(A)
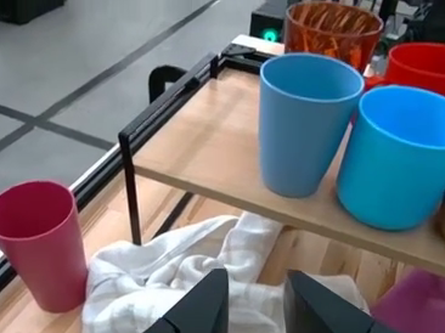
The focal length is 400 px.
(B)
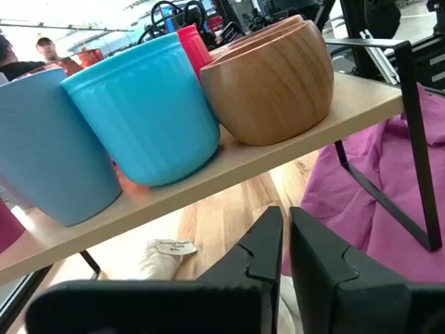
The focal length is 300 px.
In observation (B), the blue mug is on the left.
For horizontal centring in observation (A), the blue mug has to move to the left.
